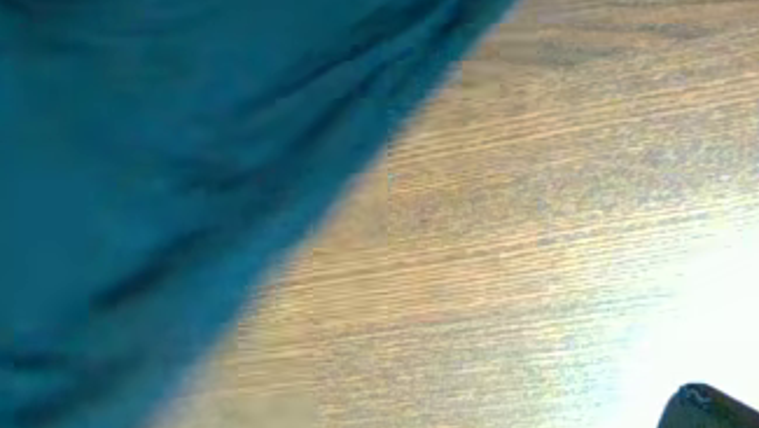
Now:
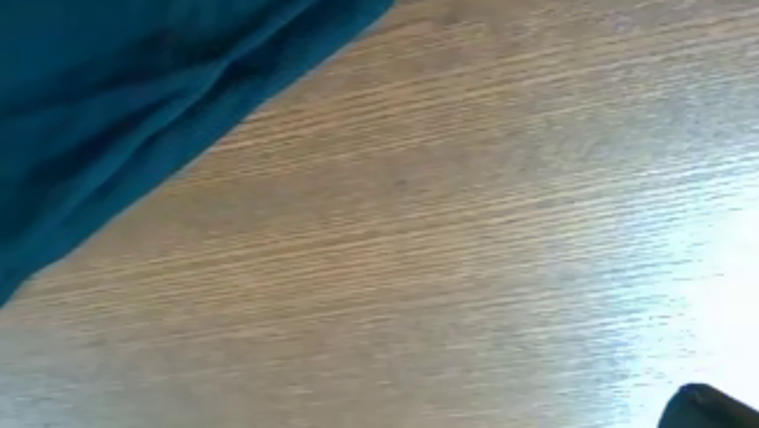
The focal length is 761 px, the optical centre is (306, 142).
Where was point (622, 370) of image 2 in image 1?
[616, 395]
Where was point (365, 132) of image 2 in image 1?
[396, 176]
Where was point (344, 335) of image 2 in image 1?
[373, 357]
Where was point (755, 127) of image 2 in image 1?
[721, 178]
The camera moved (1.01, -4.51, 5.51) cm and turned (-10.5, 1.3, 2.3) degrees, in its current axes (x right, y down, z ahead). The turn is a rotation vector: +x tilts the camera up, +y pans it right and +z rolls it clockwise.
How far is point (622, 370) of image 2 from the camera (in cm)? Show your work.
Same point in image 1: (616, 395)
Lens distortion: small
Without the rotation = (616, 395) rotated by (10.5, -1.3, -2.3) degrees = (591, 235)
Parallax in y = 235 - 370 = -135 px
Pixels from centre = 235 - 142 = 93 px
Depth = (focal length * move down - pixels from centre * move ahead) / parallax = (761 * (-4.51) - 93 * 5.51) / (-135) = (-3432.11 - 512.43) / (-135) = -3944.54 / (-135) = 29.2 cm
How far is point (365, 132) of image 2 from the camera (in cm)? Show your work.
Same point in image 1: (396, 176)
Lens distortion: small
Without the rotation = (396, 176) rotated by (10.5, -1.3, -2.3) degrees = (378, 33)
Parallax in y = 33 - 132 = -99 px
Pixels from centre = 33 - 142 = -109 px
Depth = (focal length * move down - pixels from centre * move ahead) / parallax = (761 * (-4.51) - (-109) * 5.51) / (-99) = (-3432.11 - (-600.59)) / (-99) = -2831.52 / (-99) = 28.6 cm
